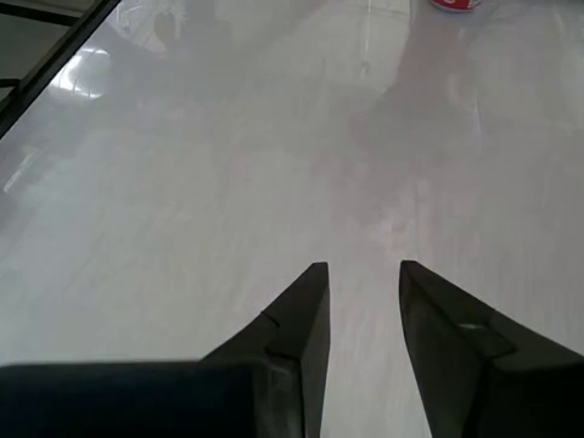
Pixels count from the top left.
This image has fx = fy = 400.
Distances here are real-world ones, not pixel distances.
How far would I have to move to get from point (254, 284) to point (442, 365) in a straight line?

About 6.8 inches, straight-line.

Distance of point (40, 348) from the lens?

About 8.5 inches from the camera.

Which one's nearer, point (526, 248) or point (320, 37)?

It looks like point (526, 248) is nearer.

Verify: point (442, 365) has smaller depth from the camera than point (254, 284). Answer yes or no.

Yes

camera to point (578, 222) distance pls

It's about 10.7 inches away.

what depth is point (523, 139) at

Depth: 12.4 inches.

